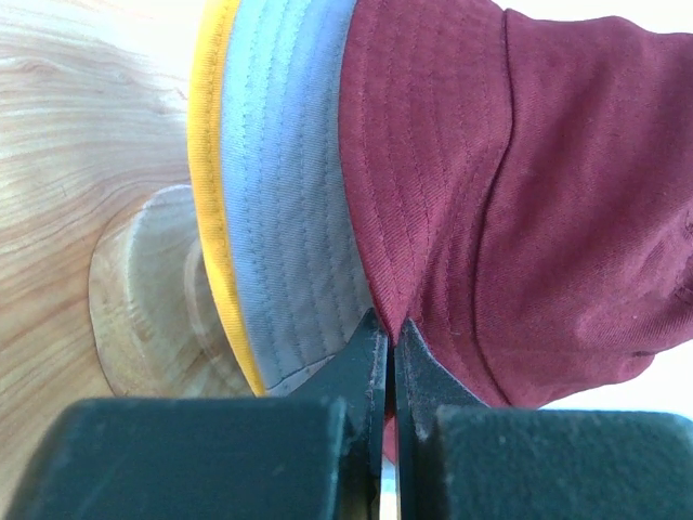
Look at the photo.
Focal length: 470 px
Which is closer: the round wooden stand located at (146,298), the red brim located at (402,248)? The red brim.
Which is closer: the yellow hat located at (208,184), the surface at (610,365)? The yellow hat located at (208,184).
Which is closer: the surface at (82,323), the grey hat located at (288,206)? The grey hat located at (288,206).
